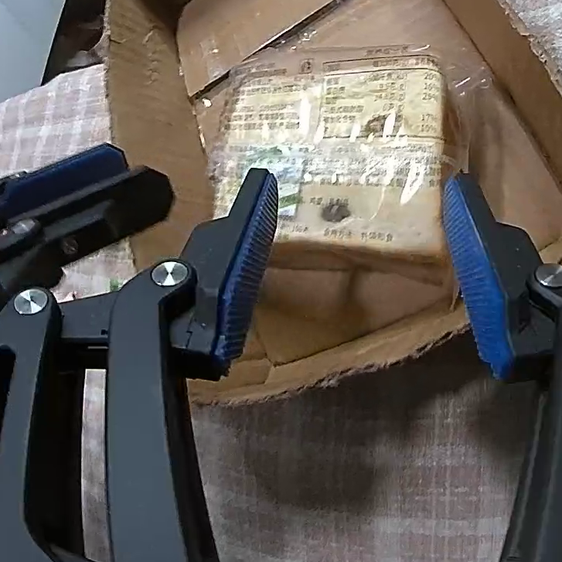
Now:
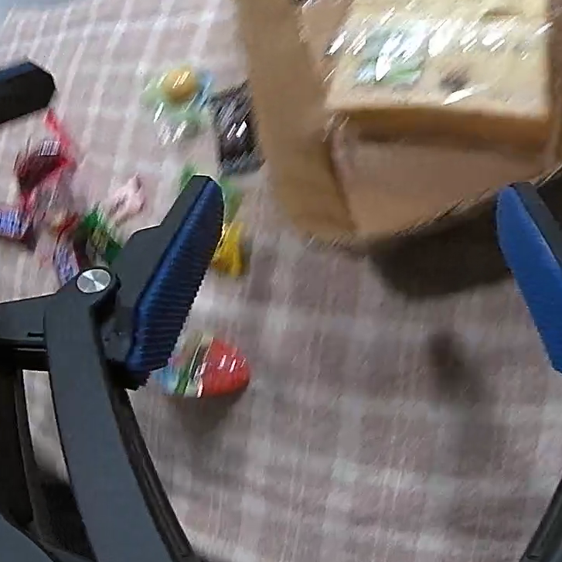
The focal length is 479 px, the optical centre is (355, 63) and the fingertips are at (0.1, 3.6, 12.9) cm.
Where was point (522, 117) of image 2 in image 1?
[412, 253]
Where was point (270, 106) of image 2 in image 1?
[152, 245]
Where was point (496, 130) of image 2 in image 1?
[388, 261]
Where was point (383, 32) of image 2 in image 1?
[258, 153]
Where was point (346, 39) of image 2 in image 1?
[222, 162]
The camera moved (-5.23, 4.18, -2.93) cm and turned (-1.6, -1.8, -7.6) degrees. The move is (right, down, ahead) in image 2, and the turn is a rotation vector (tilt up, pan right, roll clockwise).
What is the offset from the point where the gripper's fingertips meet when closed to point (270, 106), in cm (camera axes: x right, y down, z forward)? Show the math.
Match in image 1: (152, 245)
Lens distortion: too large to triangulate
Depth ≈ 21.7 cm
Right of the camera = (x - centre x) · depth / focal length = (270 - 355) · 21.7 / 479 = -3.9 cm
Down from the camera = (y - centre y) · depth / focal length = (106 - 63) · 21.7 / 479 = 1.9 cm
From the fingertips = (right, down, depth) - fingertips = (-3.9, 1.9, 21.7) - (0.1, 3.6, 12.9) = (-4.0, -1.7, 8.8) cm
Between the fingers? no
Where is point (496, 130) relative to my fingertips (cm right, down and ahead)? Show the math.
Match in image 1: (388, 261)
Lens distortion: large, but it has little effect on this depth
Corrected for the turn = (388, 261) rotated by (1.6, 1.8, 7.6) degrees = (377, 249)
Parallax in x = 377 - 496 = -119 px
Pixels from centre = 377 - 355 = 22 px
Depth = (focal length · move right - pixels from centre · move ahead) / parallax = (479 · (-5.23) - 22 · (-2.93)) / (-119) = (-2505.17 - (-64.46)) / (-119) = -2440.71 / (-119) = 20.5 cm
Right of the camera ≈ 6.3 cm
Down from the camera ≈ 3.0 cm
From the fingertips = (right, down, depth) - fingertips = (6.3, 3.0, 20.5) - (0.1, 3.6, 12.9) = (6.2, -0.6, 7.6) cm
Between the fingers? no
